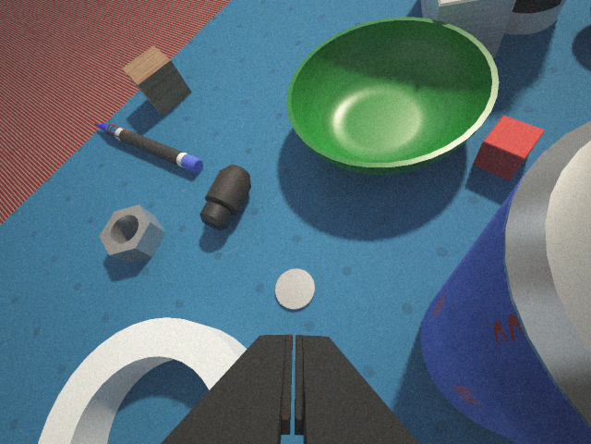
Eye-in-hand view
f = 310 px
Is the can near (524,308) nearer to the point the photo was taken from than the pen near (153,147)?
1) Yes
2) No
1)
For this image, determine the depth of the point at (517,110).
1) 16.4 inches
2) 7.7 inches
2)
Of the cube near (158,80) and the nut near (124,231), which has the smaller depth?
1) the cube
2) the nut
2)
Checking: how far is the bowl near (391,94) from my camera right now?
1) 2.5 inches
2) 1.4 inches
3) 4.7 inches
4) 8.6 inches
4)
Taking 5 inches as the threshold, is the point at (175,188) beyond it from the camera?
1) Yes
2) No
1)
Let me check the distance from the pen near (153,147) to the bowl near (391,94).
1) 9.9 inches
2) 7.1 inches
2)
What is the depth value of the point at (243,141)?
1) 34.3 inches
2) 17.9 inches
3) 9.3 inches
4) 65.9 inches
3)
